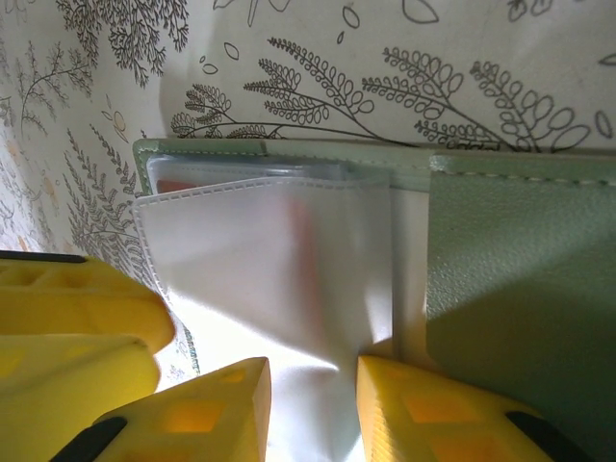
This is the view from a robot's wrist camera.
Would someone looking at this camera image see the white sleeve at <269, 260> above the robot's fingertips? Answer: Yes.
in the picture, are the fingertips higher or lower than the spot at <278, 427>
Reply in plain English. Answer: The fingertips are higher in the picture.
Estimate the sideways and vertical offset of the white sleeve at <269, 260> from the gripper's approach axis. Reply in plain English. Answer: The gripper should go 1.1 centimeters left and 2.8 centimeters up.
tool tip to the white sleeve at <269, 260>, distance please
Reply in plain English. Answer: That's about 3.1 centimeters.
